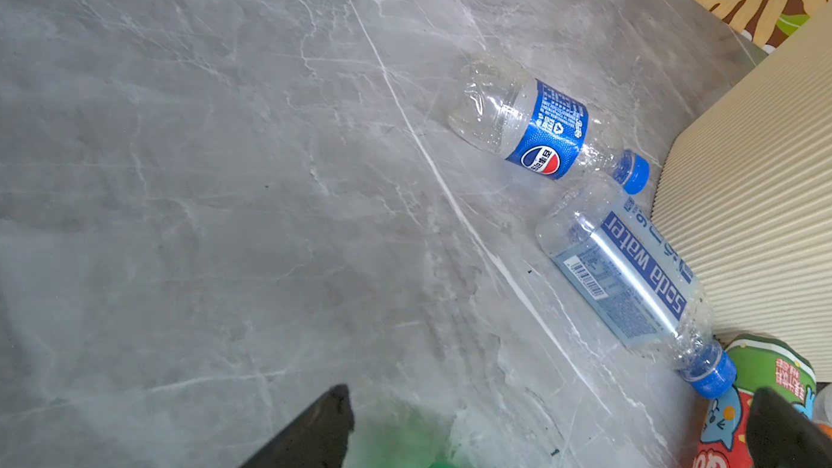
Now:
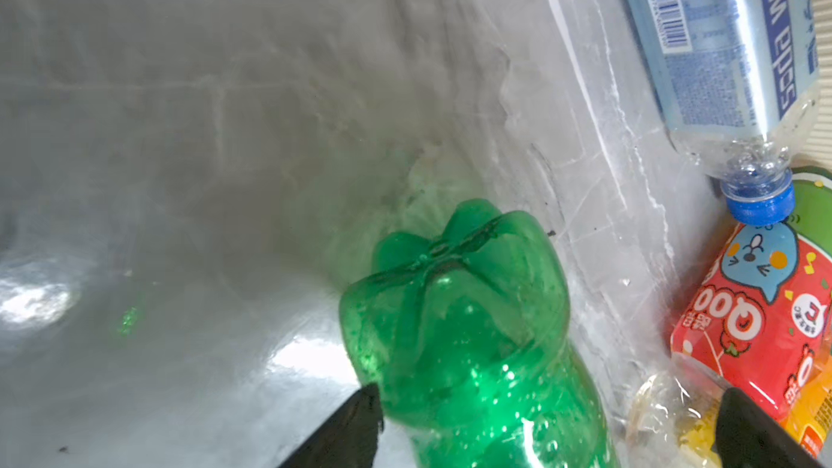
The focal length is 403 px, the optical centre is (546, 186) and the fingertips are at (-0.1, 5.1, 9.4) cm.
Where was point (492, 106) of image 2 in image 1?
[494, 371]
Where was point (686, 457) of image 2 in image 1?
out of view
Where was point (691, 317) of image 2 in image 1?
out of view
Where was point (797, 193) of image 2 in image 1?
[732, 359]
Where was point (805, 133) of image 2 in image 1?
[709, 318]
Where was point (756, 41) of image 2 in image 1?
[638, 281]
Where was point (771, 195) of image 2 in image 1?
[713, 368]
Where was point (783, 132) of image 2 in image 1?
[687, 325]
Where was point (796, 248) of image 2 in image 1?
[739, 400]
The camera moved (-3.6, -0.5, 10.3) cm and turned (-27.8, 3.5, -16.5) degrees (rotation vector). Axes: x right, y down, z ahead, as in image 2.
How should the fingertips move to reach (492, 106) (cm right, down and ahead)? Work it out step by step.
Same point in image 1: (494, 371)
Lens distortion: small, but non-square pixels can throw off triangulation
Depth ≈ 15.1 cm
Right of the camera ≈ -2.0 cm
Down from the camera ≈ -2.8 cm
Offset = (right, down, depth) - fingertips = (-2.0, -2.8, 15.1) - (-0.1, 5.1, 9.4) = (-1.9, -7.9, 5.7) cm
Between the fingers? no
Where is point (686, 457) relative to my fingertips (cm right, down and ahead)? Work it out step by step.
Same point in image 1: out of view, so can't triangulate
Depth ≈ 22.0 cm
Right of the camera ≈ 7.7 cm
Down from the camera ≈ 13.9 cm
Offset = (right, down, depth) - fingertips = (7.7, 13.9, 22.0) - (-0.1, 5.1, 9.4) = (7.8, 8.8, 12.6) cm
Between the fingers? no
